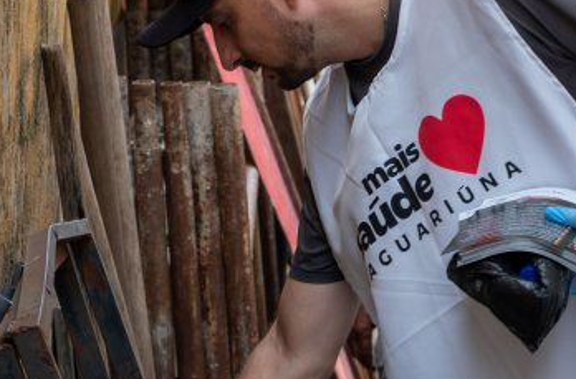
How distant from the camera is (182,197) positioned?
3.50 meters

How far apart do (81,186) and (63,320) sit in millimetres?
383

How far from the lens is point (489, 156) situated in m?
2.48

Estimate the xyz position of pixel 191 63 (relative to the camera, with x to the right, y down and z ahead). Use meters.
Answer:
(-0.22, -0.29, 4.14)

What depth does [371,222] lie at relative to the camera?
2.56 m

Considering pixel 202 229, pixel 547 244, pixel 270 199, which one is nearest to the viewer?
pixel 547 244

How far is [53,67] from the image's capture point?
9.68 ft

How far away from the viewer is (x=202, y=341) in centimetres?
353

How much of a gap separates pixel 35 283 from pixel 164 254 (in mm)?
1191

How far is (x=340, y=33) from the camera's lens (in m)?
2.50

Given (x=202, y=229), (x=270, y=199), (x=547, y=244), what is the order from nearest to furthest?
1. (x=547, y=244)
2. (x=202, y=229)
3. (x=270, y=199)

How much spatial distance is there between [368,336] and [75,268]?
1.63 metres

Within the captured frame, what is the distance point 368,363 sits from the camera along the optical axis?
4.17 meters

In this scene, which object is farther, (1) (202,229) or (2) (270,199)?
(2) (270,199)

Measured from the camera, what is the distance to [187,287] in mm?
3508

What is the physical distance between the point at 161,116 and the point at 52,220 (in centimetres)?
37

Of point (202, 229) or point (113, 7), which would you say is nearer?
point (202, 229)

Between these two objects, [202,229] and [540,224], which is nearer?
[540,224]

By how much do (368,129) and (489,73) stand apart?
0.19 metres

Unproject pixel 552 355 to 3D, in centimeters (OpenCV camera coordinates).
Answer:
(37, 23, 250)

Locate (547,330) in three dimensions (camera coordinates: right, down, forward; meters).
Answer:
(0.34, 0.18, 2.32)

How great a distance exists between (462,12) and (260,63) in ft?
0.96

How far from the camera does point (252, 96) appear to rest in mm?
4281
